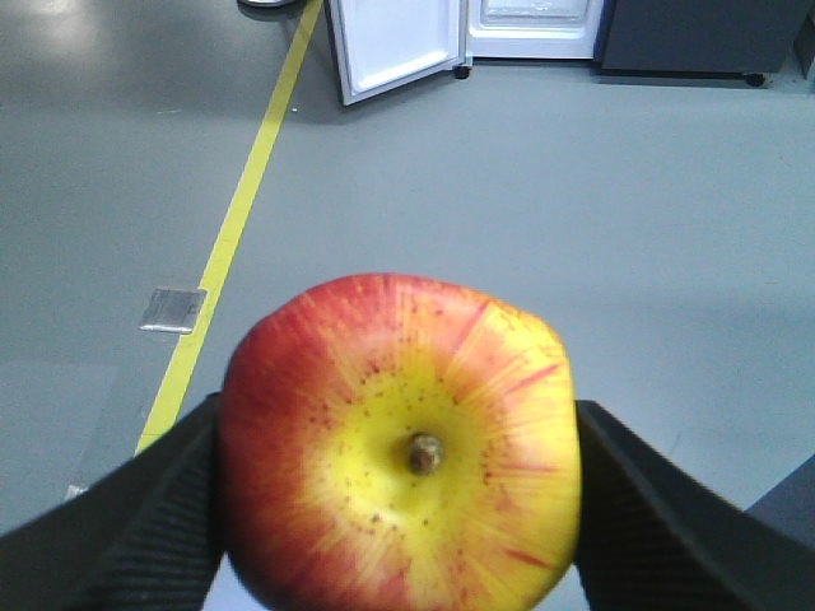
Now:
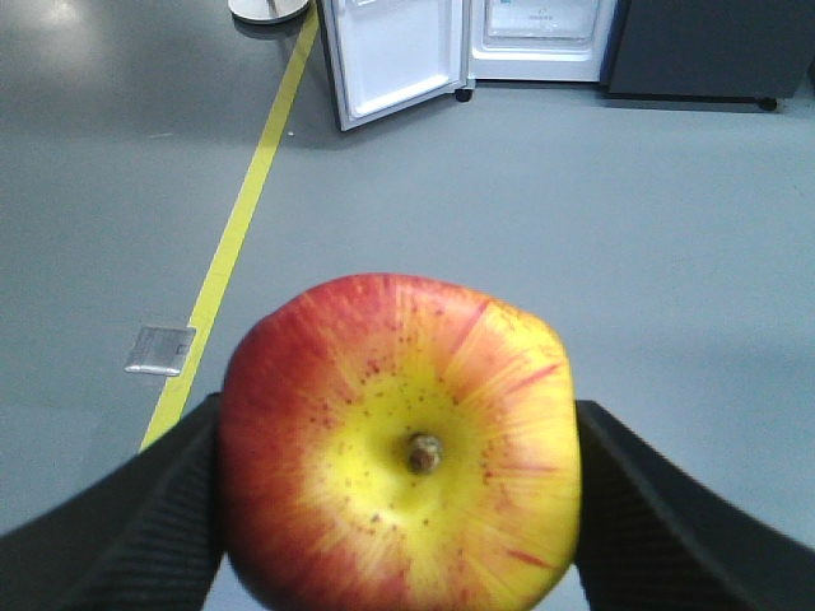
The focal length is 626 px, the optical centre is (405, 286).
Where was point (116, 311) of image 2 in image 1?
[129, 274]
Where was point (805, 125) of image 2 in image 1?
[790, 99]
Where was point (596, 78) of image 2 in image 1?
[590, 55]
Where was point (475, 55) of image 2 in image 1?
[473, 33]
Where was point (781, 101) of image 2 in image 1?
[768, 76]
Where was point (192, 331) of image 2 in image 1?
[203, 292]
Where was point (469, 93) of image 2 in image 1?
[467, 70]
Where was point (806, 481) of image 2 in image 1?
[789, 424]
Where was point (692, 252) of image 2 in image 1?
[681, 217]
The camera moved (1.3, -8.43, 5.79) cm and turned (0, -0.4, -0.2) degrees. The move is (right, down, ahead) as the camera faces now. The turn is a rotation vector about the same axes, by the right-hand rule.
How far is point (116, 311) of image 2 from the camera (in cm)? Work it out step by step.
Same point in image 1: (129, 274)
Lens distortion: small
With the camera's turn undone = (129, 274) rotated by (0, 0.4, 0.2) degrees = (134, 273)
Shift in y = 273 - 311 = -38 px
Pixels from centre = 273 - 286 = -13 px
Depth = (focal length · move down - pixels from centre · move ahead) / shift = (626 · (-8.43) - (-13) · 5.79) / (-38) = (-5277.18 - (-75.27)) / (-38) = -5201.91 / (-38) = 136.9 cm
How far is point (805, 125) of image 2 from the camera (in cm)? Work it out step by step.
Same point in image 1: (790, 99)
Lens distortion: small
With the camera's turn undone = (790, 99) rotated by (0, 0.4, 0.2) degrees = (797, 100)
Shift in y = 100 - 125 = -25 px
Pixels from centre = 100 - 286 = -186 px
Depth = (focal length · move down - pixels from centre · move ahead) / shift = (626 · (-8.43) - (-186) · 5.79) / (-25) = (-5277.18 - (-1076.94)) / (-25) = -4200.24 / (-25) = 168.0 cm
